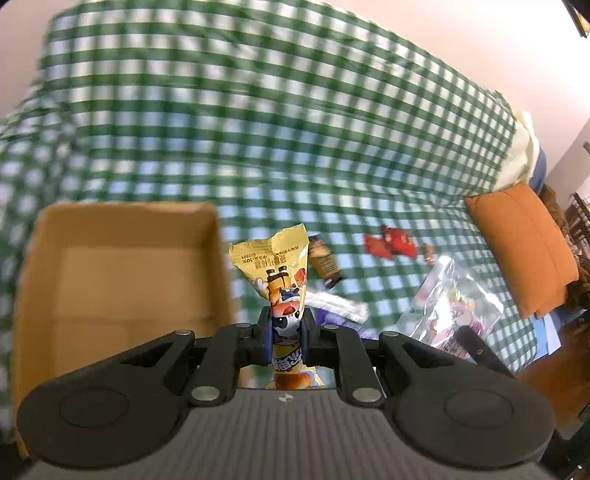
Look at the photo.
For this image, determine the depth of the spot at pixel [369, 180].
approximately 746 mm

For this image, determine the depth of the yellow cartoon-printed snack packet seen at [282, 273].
approximately 123 mm

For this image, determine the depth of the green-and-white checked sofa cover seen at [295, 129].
approximately 598 mm

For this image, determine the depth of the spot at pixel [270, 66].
approximately 487 mm

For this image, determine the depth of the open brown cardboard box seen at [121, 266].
approximately 386 mm

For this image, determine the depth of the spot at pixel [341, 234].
approximately 622 mm

